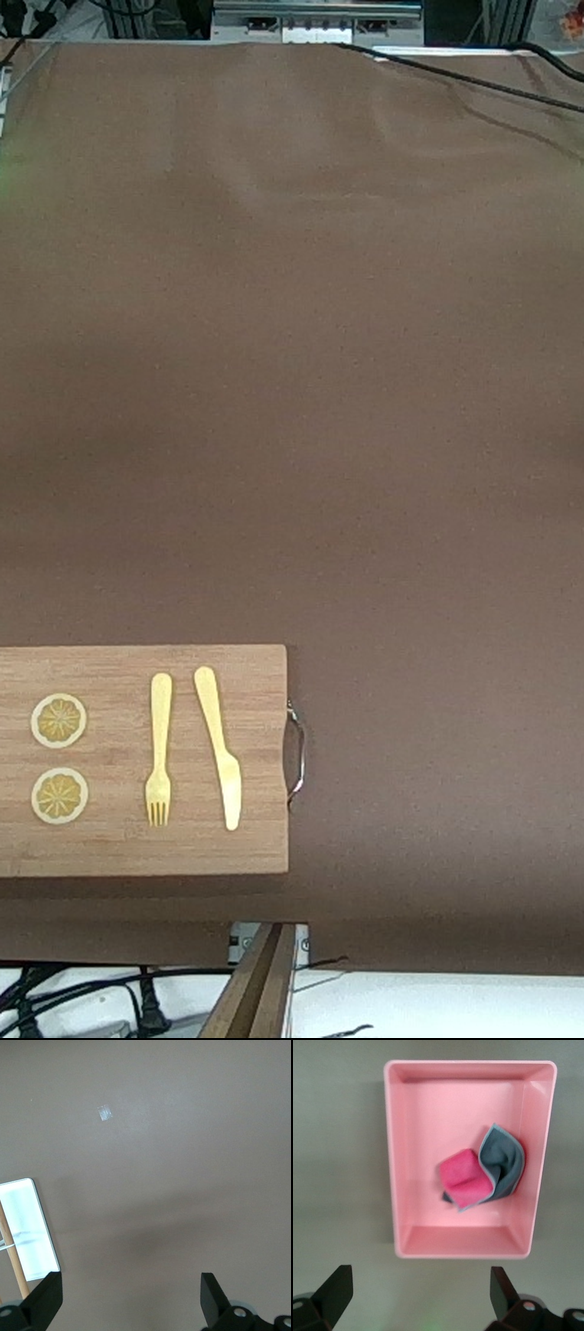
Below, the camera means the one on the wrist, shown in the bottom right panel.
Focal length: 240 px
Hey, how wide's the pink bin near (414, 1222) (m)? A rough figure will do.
0.25 metres.
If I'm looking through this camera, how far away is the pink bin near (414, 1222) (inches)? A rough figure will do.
20 inches.
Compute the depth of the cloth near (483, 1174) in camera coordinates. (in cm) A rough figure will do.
45 centimetres.
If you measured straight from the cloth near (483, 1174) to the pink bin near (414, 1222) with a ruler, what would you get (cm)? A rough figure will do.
18 centimetres.
